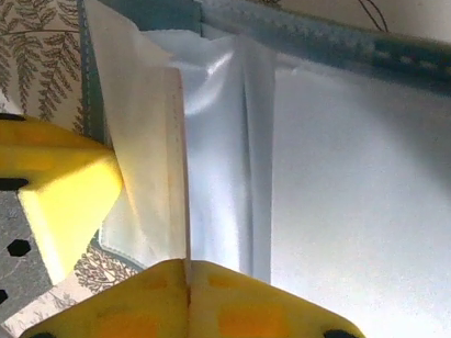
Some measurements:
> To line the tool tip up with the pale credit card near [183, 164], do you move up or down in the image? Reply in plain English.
To be aimed dead at the pale credit card near [183, 164], I should move in my camera view up.
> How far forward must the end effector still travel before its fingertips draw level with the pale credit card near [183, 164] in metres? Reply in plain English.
Moving straight along its axis, the tool tip reaches the level of the pale credit card near [183, 164] after 0.029 m.
